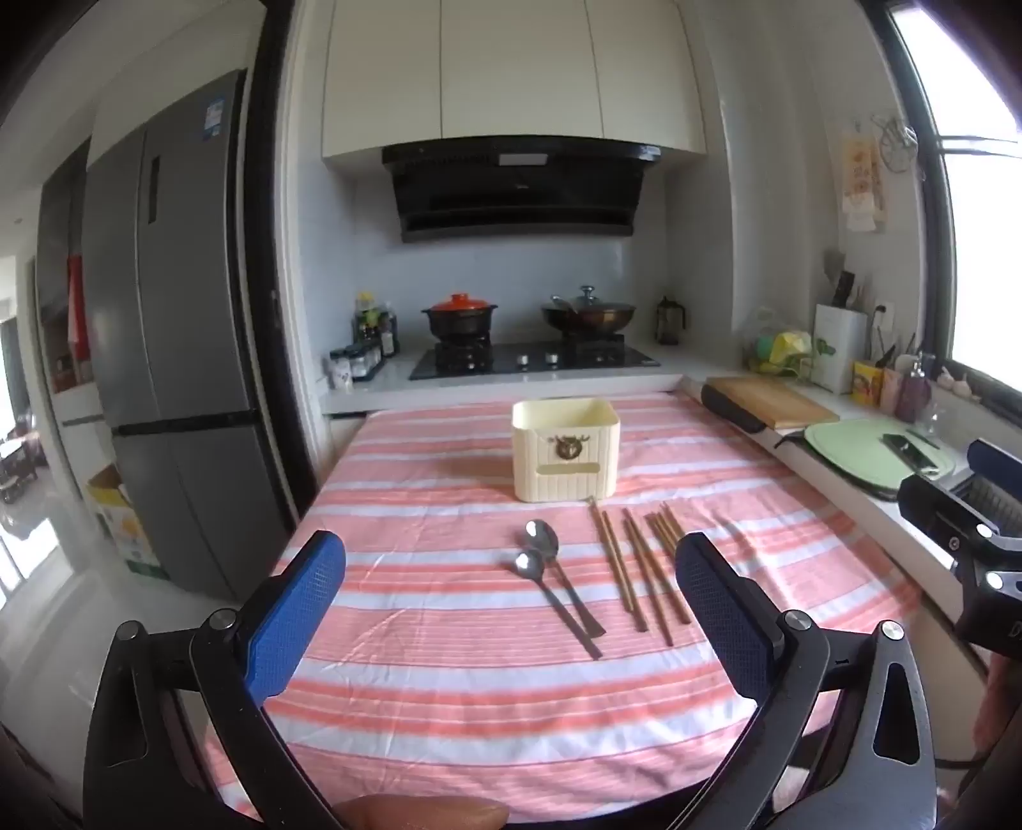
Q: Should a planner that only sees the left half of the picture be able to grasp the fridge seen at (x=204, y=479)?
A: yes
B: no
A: A
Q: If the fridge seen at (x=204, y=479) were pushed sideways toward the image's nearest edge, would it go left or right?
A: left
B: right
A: A
